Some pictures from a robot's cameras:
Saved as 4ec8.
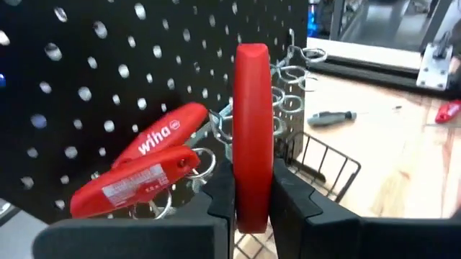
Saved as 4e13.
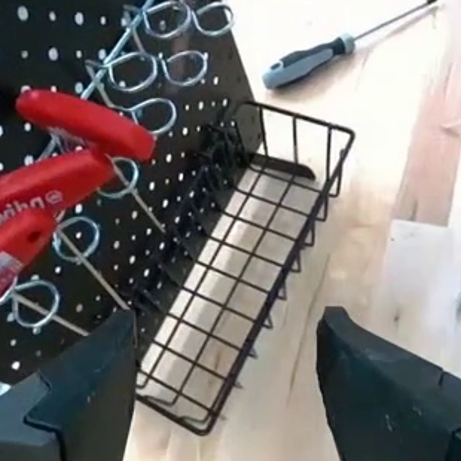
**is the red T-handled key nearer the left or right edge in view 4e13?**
left

